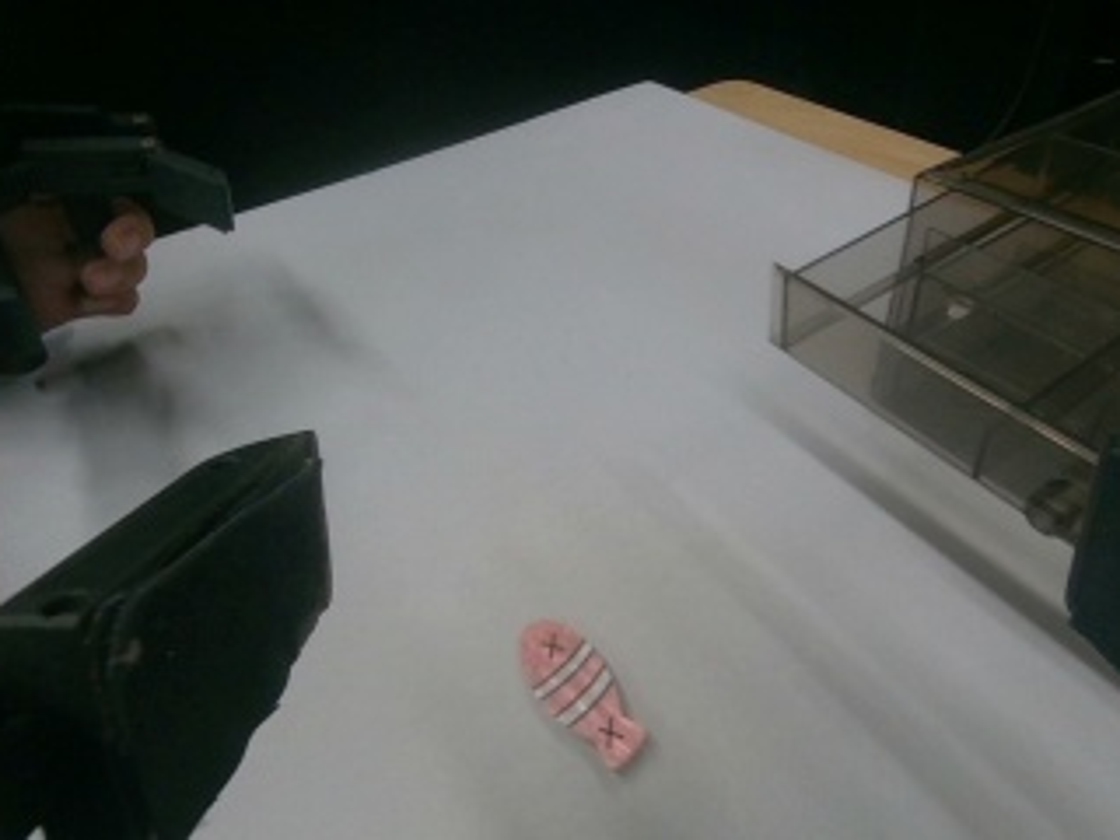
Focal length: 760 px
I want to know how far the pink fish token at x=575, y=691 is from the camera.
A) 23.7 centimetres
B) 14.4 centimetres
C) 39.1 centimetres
A
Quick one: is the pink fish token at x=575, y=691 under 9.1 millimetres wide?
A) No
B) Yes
A
